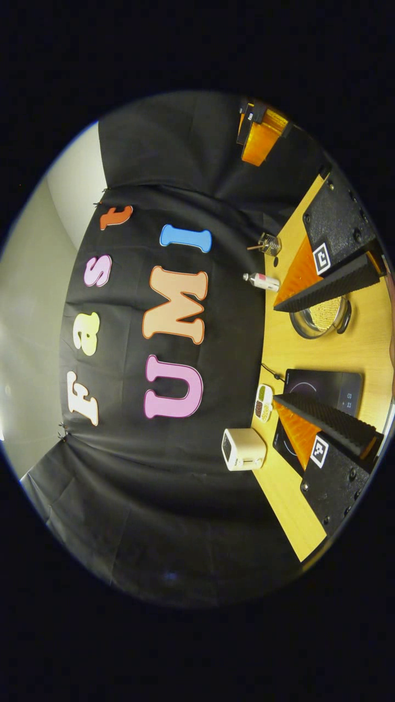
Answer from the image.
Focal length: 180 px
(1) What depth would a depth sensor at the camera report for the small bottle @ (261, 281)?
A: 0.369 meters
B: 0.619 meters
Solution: B
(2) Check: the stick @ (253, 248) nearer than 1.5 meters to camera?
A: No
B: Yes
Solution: B
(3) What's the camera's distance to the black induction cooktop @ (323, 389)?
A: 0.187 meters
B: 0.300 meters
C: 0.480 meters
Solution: B
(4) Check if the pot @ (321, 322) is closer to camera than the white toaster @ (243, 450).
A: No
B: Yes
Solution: B
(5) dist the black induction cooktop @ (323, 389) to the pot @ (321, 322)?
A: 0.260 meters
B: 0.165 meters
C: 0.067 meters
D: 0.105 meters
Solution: B
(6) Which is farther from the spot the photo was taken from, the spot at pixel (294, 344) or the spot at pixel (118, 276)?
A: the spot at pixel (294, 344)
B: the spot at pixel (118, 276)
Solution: B
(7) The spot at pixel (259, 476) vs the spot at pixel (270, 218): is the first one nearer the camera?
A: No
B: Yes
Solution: B
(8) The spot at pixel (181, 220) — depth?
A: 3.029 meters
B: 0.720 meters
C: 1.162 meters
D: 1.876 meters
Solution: B
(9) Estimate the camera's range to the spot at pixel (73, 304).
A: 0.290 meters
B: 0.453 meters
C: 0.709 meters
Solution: C
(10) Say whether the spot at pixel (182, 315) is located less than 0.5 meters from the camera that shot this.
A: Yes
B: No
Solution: B
